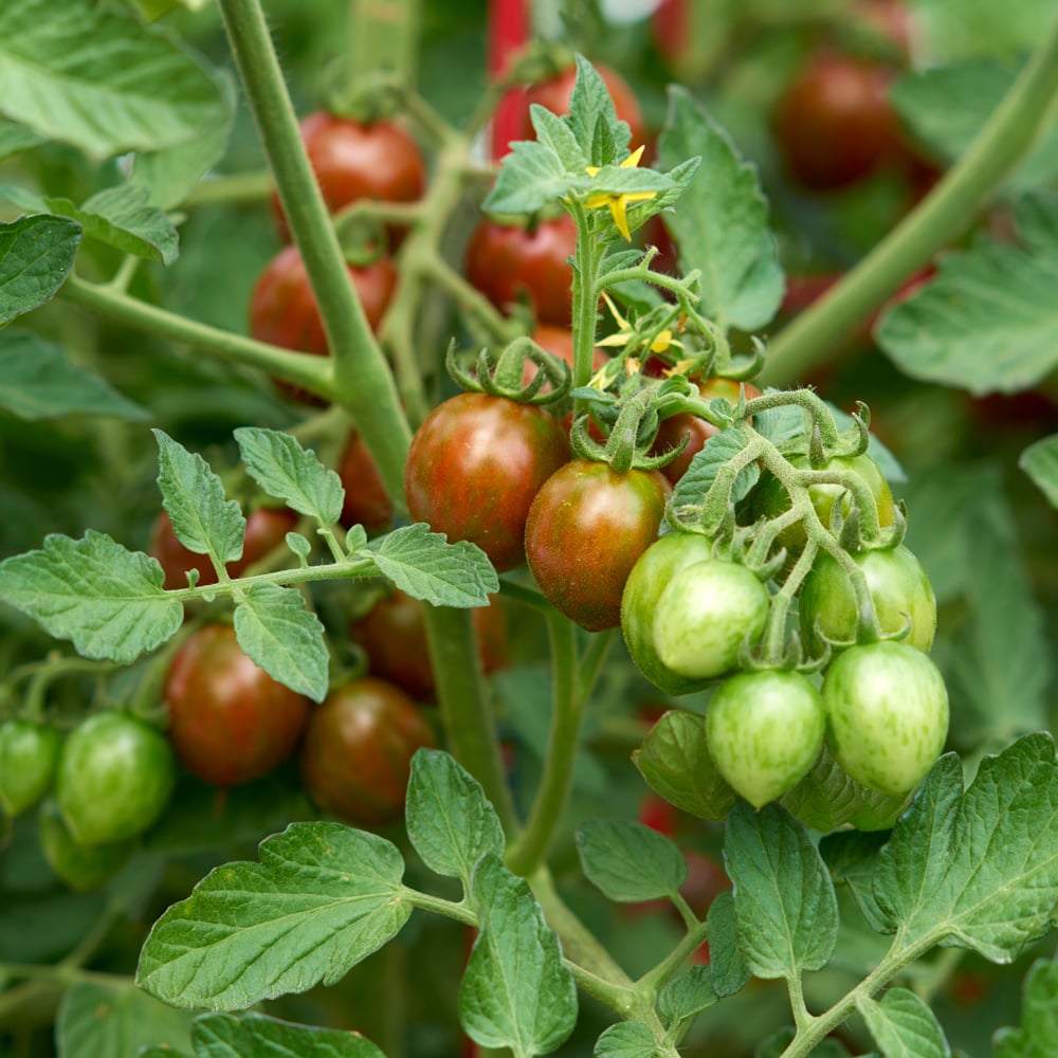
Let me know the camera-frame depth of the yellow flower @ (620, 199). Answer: about 45 centimetres
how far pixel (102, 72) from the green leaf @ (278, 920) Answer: about 20 centimetres
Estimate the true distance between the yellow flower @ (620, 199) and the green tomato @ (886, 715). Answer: about 13 centimetres
